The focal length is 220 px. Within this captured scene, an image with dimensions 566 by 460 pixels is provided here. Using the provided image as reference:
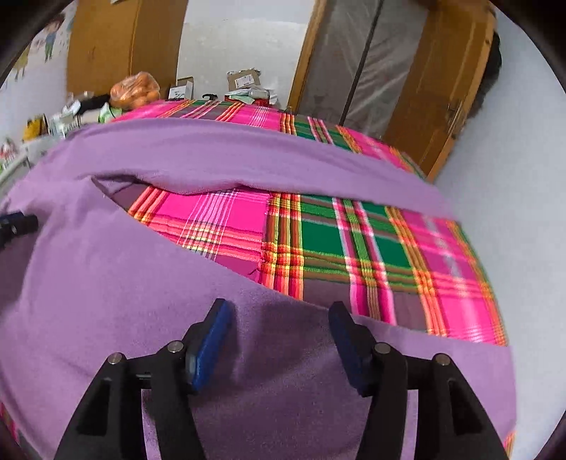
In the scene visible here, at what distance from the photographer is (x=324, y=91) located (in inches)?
56.04

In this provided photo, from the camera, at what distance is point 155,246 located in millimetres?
137

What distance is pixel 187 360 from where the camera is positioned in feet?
0.22

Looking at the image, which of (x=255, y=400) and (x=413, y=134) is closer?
(x=255, y=400)

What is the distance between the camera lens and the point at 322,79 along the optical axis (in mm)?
1346

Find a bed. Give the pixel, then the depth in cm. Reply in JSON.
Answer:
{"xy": [318, 241], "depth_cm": 18.6}

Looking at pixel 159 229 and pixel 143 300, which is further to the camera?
pixel 159 229

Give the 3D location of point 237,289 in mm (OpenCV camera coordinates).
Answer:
(-27, 25, 129)

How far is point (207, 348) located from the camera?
0.08m

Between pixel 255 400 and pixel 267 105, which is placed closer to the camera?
pixel 255 400

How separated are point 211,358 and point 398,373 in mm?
71

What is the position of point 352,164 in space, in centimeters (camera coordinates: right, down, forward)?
(10.8, -12.6, 29.8)

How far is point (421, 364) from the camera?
0.209 feet

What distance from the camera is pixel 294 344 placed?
114mm

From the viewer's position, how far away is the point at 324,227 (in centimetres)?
19.9

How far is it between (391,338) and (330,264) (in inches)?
2.94

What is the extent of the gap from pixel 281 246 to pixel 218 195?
3.22 inches

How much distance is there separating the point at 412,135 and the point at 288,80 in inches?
36.16
